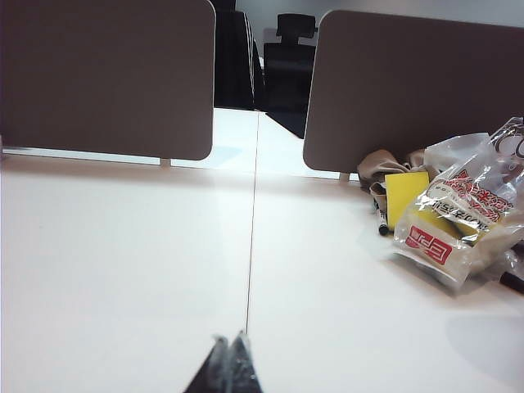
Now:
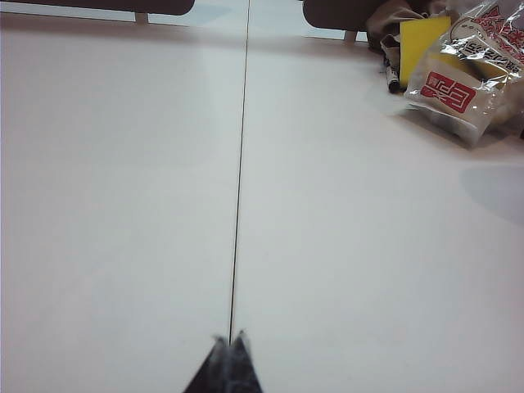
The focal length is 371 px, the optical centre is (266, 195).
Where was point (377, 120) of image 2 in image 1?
[370, 266]
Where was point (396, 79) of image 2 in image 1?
[385, 223]
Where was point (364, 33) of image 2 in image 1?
[356, 175]
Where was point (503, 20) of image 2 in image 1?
[471, 181]
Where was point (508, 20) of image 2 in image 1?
[475, 181]
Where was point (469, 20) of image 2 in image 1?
[442, 182]
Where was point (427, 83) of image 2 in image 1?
[410, 235]
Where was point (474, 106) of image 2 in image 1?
[452, 261]
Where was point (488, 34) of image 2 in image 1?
[459, 195]
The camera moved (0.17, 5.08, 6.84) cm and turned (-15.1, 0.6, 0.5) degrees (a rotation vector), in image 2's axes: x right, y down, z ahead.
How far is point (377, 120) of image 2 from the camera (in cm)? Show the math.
In image 1: (370, 266)
Lens distortion: small
Without the rotation = (370, 266) rotated by (15.1, -0.6, -0.5) degrees = (364, 166)
Shift in y = 166 − 120 = 46 px
Pixels from centre = 166 − 195 = -29 px
Depth = (focal length × move down − pixels from centre × move ahead) / shift = (371 × 5.08 − (-29) × 6.84) / 46 = (1884.68 − (-198.36)) / 46 = 2083.04 / 46 = 45.3 cm
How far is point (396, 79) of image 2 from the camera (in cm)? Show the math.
In image 1: (385, 223)
Lens distortion: small
Without the rotation = (385, 223) rotated by (15.1, -0.6, -0.5) degrees = (382, 123)
Shift in y = 123 − 79 = 44 px
Pixels from centre = 123 − 195 = -72 px
Depth = (focal length × move down − pixels from centre × move ahead) / shift = (371 × 5.08 − (-72) × 6.84) / 44 = (1884.68 − (-492.48)) / 44 = 2377.16 / 44 = 54.0 cm
